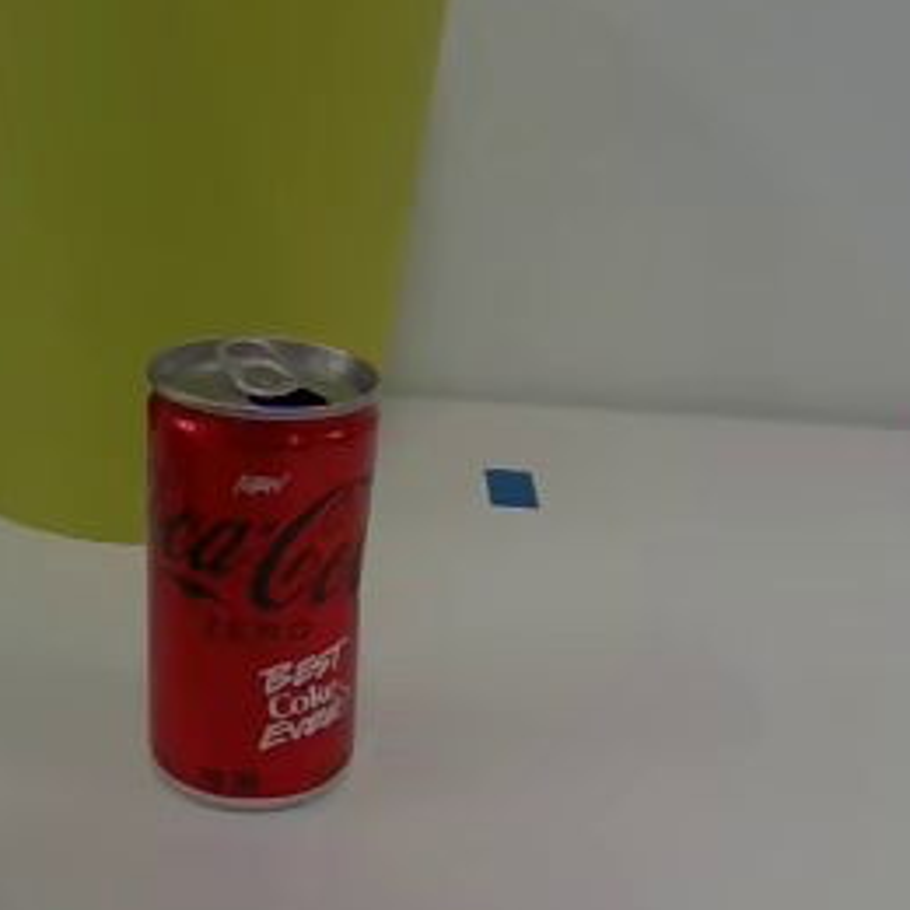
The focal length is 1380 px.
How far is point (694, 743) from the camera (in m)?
0.39
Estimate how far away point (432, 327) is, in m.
0.62
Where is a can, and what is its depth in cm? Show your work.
Location: (257, 568)
Edges: (262, 341), (262, 806)
Size in the image = 806 - 341 = 465 px
Physical size: about 11.1 cm
Depth = focal length * physical size / size in the image = 1380 * 11.1 / 465 = 32.9 cm
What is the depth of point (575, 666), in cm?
42.0
